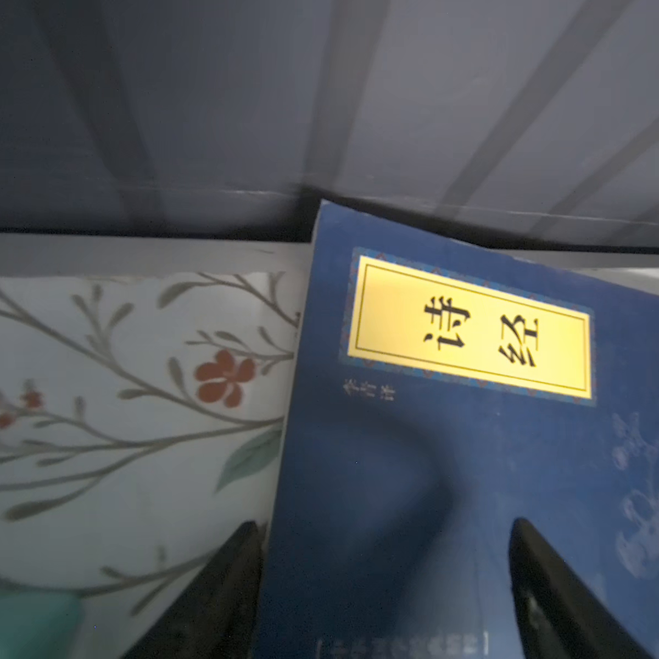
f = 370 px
For someone behind the camera facing the same way, is the navy book on their right-hand side? yes
Using clock directions with 12 straight ahead, is the navy book nearer 3 o'clock or 9 o'clock for someone behind the camera facing the same way? 3 o'clock
